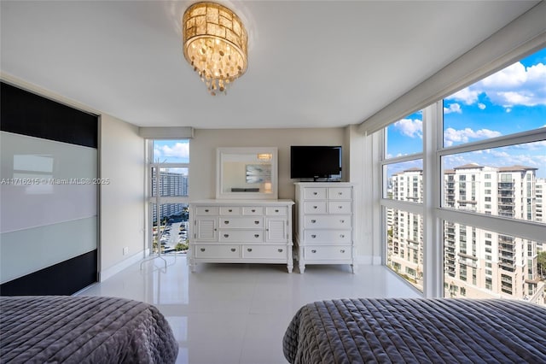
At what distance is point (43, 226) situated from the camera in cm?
198

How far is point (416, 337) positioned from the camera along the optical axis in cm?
80

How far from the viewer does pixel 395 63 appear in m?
1.56

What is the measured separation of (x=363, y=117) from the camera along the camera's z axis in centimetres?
283

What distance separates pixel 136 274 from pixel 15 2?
9.69ft

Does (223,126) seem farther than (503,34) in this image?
Yes

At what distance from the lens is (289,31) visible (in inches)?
48.5

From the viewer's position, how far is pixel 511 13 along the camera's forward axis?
1121 mm

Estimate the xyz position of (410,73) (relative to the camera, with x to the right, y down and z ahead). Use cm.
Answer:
(122, -96, 171)

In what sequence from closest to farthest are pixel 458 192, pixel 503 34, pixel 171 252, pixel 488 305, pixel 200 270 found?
pixel 488 305 → pixel 503 34 → pixel 458 192 → pixel 200 270 → pixel 171 252

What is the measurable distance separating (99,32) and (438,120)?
2.93 meters

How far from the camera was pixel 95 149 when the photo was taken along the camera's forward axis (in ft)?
8.53

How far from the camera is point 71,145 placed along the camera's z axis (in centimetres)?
227

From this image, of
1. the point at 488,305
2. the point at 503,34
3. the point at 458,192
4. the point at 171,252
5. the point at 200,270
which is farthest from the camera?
the point at 171,252

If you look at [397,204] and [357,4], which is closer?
[357,4]

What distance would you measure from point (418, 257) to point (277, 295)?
1737 millimetres

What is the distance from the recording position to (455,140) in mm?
1831

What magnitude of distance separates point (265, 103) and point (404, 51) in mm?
1414

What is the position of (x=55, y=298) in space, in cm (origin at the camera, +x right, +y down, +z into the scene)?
(-125, 67, 111)

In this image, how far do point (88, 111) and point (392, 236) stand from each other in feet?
14.8

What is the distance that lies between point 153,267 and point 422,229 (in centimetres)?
375

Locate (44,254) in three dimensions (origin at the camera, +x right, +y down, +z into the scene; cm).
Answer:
(-237, 75, 201)

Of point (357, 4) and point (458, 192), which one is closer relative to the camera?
point (357, 4)
